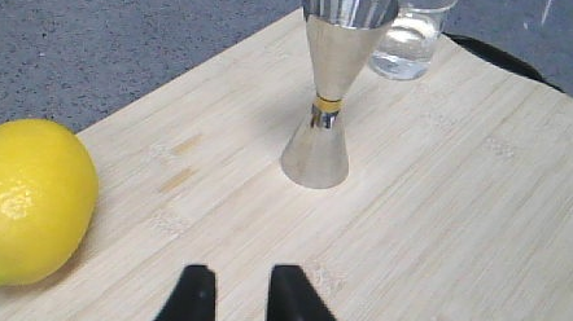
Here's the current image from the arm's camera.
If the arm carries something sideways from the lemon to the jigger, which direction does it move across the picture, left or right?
right
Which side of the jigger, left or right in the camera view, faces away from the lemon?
right
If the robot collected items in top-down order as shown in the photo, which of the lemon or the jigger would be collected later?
the lemon
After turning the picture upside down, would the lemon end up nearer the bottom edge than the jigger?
no
